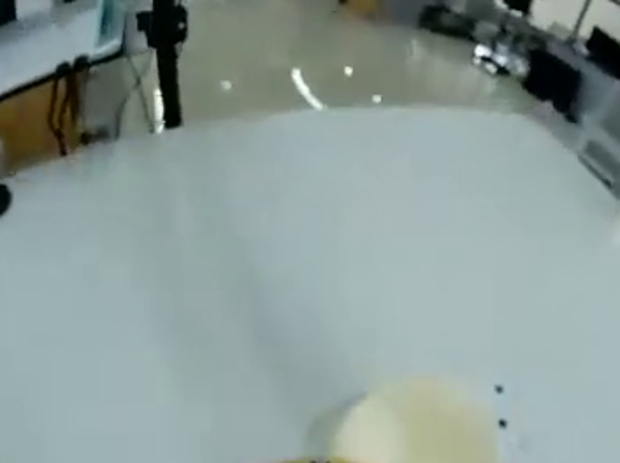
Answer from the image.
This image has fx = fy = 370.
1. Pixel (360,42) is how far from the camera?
Approximately 3.600 metres.
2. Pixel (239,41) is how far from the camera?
Approximately 3.260 metres.
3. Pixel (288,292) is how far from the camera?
Approximately 0.330 metres.
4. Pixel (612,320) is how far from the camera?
Approximately 0.361 metres.
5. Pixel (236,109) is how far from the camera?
Approximately 2.233 metres.
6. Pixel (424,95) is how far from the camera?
Approximately 2.803 metres.
